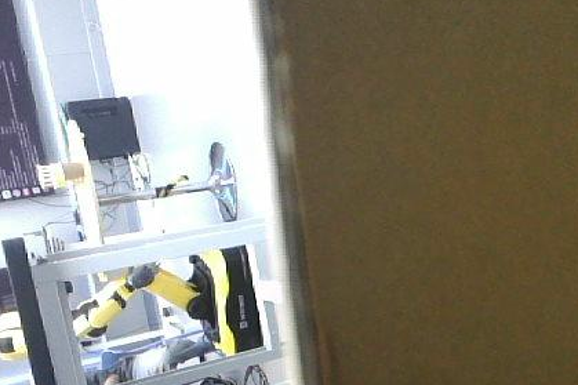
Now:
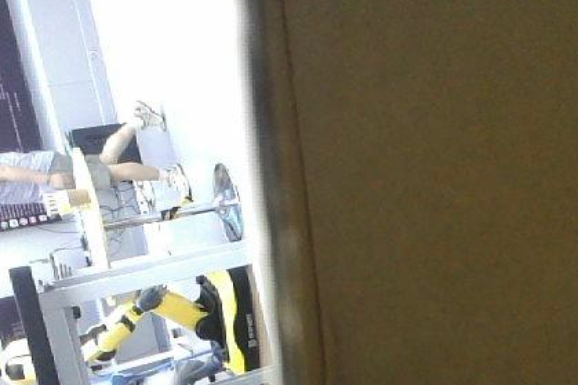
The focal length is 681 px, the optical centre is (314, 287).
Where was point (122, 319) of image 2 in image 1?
[113, 295]
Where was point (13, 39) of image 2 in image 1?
[10, 7]
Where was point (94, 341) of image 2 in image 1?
[85, 316]
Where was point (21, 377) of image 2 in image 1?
[10, 350]
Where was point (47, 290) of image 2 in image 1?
[40, 263]
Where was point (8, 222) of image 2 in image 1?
[1, 193]
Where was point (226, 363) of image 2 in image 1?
[217, 344]
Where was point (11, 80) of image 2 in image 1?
[8, 49]
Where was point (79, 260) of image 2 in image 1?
[71, 234]
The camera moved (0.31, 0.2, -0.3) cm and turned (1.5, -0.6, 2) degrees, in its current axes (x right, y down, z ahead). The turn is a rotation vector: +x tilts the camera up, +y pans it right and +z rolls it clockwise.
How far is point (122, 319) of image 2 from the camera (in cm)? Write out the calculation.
In image 1: (113, 295)
Lens distortion: small
Without the rotation = (113, 295) rotated by (-1.5, 0.6, -2) degrees = (121, 320)
Disparity in x = 121 - 122 = -1 px, too small to triangulate
Depth ≈ 328.7 cm
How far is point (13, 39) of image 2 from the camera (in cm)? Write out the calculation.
In image 1: (10, 7)
Lens distortion: small
Without the rotation = (10, 7) rotated by (-1.5, 0.6, -2) degrees = (12, 39)
Disparity in x = 12 - 13 = -1 px, too small to triangulate
Depth ≈ 504.0 cm
